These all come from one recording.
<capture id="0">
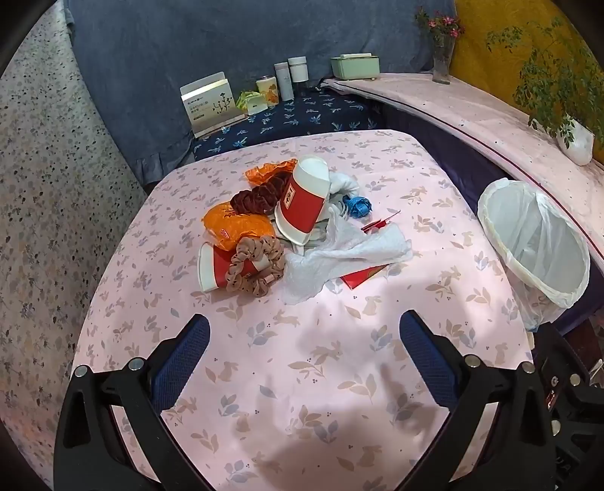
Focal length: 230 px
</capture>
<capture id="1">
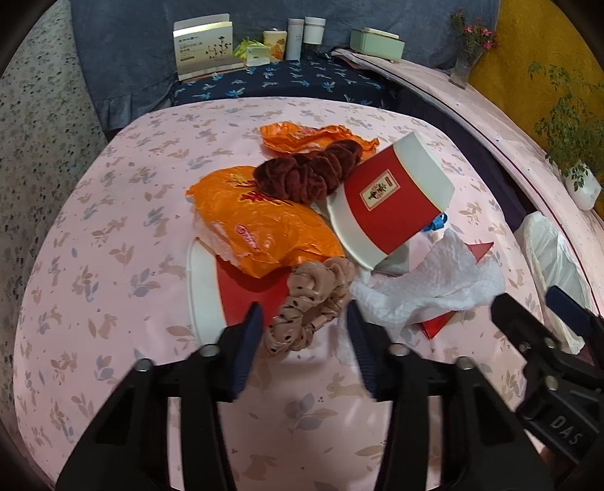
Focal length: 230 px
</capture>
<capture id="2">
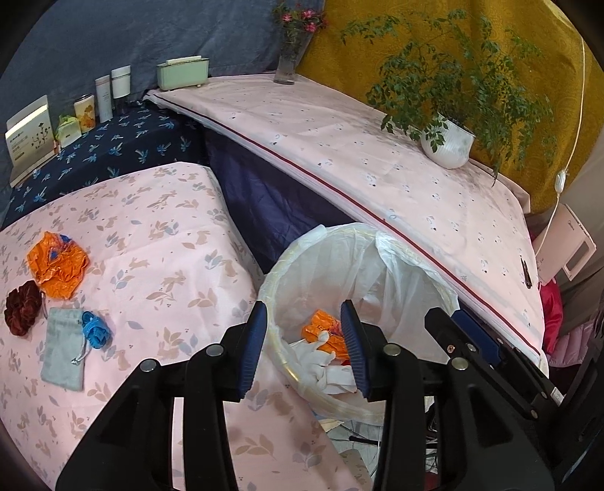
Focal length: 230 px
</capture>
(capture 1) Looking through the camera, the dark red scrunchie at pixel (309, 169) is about sixteen centimetres away.
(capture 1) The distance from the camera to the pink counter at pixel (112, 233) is nineteen centimetres.
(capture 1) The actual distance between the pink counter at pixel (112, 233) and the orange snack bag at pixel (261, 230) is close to nineteen centimetres.
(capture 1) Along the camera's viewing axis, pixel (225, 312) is thirteen centimetres out.
